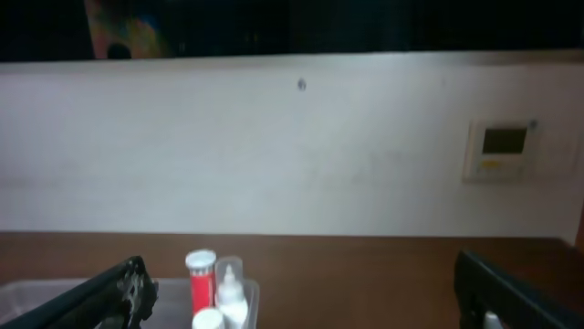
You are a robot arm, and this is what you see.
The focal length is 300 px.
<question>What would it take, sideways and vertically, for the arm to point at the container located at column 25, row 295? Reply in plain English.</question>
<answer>The planar move that aligns the end effector with the container located at column 25, row 295 is 33.3 cm to the left and 23.2 cm down.</answer>
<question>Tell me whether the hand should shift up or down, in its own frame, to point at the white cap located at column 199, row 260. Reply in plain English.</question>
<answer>In the end effector's frame, the vertical direction toward the white cap located at column 199, row 260 is down.</answer>
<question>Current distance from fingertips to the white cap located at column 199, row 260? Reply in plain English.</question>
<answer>From the end effector fingertips to the white cap located at column 199, row 260 it is 28.0 cm.</answer>
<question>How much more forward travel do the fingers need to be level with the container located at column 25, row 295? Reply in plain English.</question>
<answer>Depth-wise, along the approach, the container located at column 25, row 295 lies in front of the fingers by 19.2 cm.</answer>
